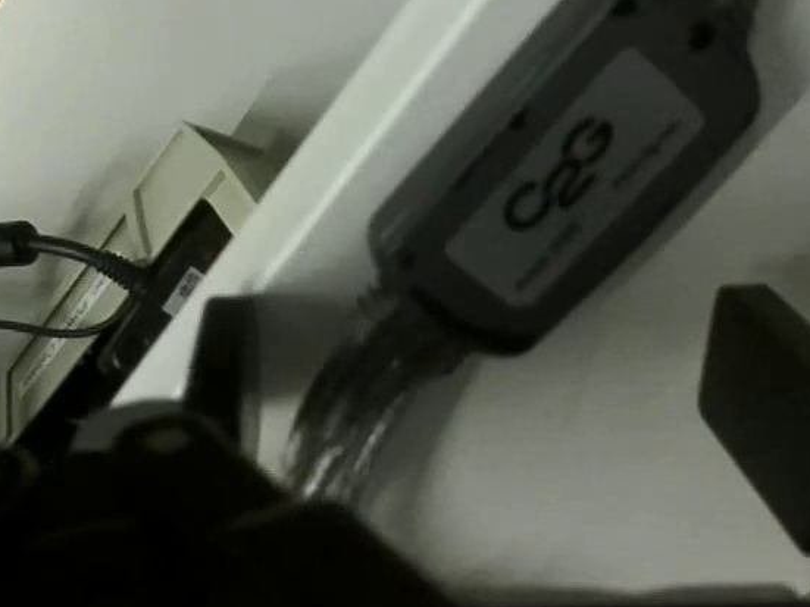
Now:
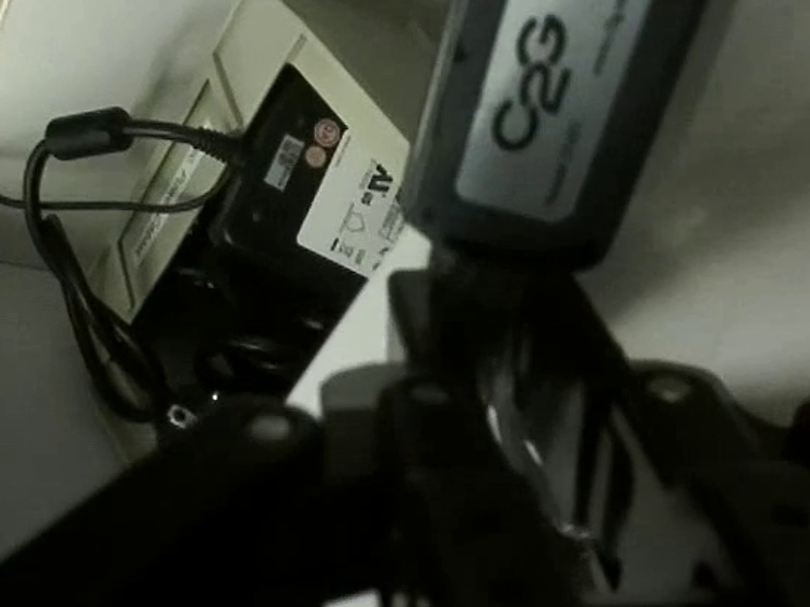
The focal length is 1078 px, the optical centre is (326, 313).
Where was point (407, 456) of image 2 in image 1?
on the gripper
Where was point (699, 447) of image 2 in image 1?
on the gripper
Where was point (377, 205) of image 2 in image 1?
hidden
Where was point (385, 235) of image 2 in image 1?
hidden
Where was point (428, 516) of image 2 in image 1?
on the gripper
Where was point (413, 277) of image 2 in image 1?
moved
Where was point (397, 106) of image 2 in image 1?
hidden
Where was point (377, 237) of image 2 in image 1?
hidden
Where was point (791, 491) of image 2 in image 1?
on the gripper
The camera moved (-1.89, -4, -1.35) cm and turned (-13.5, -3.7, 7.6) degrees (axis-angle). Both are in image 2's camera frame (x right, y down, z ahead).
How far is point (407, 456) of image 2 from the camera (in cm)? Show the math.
Match in image 1: it moves with the camera, so can't triangulate
Depth by eye ≈ 11.1 cm
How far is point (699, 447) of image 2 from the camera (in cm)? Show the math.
Match in image 1: it moves with the camera, so can't triangulate
Depth by eye ≈ 11.5 cm
